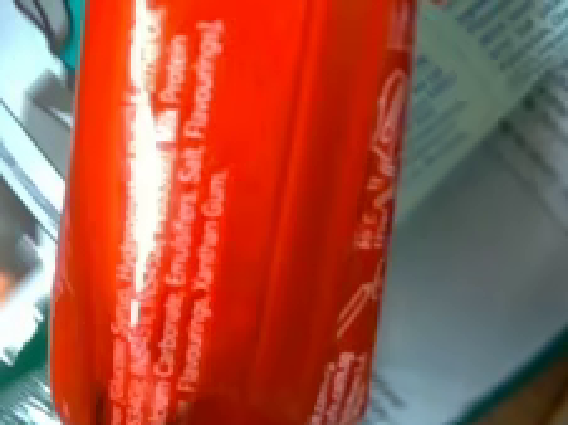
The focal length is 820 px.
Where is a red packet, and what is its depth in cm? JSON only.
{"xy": [252, 6], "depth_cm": 6.1}
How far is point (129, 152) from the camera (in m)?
0.064
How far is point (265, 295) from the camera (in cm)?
6.6
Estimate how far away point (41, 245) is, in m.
0.160
